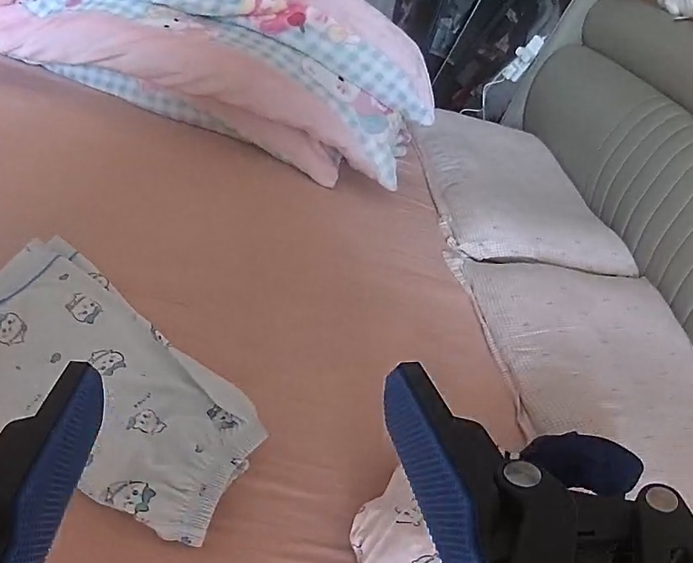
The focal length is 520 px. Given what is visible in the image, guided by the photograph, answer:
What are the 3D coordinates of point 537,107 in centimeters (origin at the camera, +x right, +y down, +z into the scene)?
(58.3, -49.0, 139.6)

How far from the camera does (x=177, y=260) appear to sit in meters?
0.604

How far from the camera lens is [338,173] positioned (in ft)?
3.069

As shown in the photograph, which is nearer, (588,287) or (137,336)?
(137,336)

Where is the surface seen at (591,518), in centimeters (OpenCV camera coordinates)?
(4.5, 4.2, 7.8)

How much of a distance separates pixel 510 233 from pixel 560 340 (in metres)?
0.255

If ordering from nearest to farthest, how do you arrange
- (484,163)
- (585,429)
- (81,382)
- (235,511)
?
(81,382) < (235,511) < (585,429) < (484,163)

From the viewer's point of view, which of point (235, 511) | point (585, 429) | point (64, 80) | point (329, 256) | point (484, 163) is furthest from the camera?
point (484, 163)

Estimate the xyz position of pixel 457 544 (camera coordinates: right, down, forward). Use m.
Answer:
(0.021, 0.045, 0.079)

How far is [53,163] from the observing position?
0.650 metres

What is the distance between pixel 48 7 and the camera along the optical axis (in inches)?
28.56

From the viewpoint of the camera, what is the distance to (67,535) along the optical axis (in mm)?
313

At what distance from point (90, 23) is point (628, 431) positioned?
1026 mm

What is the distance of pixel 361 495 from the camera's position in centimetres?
45.1

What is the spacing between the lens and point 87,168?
67.3cm

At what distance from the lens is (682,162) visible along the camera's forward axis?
853 mm

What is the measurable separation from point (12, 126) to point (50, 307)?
1.389ft

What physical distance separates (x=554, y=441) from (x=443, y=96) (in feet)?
6.567

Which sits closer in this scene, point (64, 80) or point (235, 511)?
point (235, 511)

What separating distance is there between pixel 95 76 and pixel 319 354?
705 mm

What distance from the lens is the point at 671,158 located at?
877mm

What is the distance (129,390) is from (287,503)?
0.562 feet

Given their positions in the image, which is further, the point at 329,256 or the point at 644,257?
the point at 644,257
